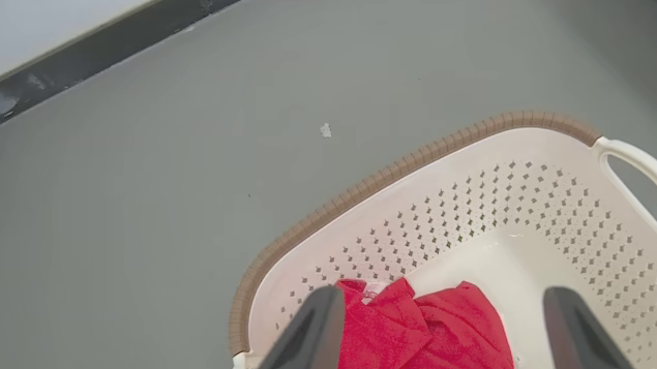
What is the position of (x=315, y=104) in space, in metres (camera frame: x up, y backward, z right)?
(0.089, -0.605, -0.012)

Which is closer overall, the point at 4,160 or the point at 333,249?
the point at 333,249

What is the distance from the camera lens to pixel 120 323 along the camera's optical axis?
1.709 feet

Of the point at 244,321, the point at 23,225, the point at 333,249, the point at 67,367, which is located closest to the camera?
the point at 244,321

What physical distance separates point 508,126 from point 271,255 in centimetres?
18.9

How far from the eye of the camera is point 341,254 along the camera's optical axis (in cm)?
39.7

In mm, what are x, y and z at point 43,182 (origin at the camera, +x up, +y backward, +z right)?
(-1, -623, -298)

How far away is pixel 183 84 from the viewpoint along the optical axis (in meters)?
0.655

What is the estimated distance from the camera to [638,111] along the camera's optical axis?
0.518 meters

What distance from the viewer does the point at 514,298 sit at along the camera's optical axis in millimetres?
441

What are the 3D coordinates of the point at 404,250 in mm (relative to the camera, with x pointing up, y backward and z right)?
(-58, -437, 65)

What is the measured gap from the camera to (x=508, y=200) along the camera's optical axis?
42.4cm

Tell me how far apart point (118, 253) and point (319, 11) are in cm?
36.6

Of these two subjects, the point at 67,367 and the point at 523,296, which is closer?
the point at 523,296

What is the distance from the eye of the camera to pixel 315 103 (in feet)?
1.986

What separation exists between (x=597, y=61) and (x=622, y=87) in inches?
1.80

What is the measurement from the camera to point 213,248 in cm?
54.0

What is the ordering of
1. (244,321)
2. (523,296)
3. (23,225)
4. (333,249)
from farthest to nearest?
(23,225) > (523,296) > (333,249) > (244,321)

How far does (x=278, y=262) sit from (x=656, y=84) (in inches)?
18.74

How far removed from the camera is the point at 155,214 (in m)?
0.574

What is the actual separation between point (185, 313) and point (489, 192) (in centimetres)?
30.6

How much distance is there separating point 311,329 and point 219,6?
64.7 cm

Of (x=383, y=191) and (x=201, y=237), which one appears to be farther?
(x=201, y=237)
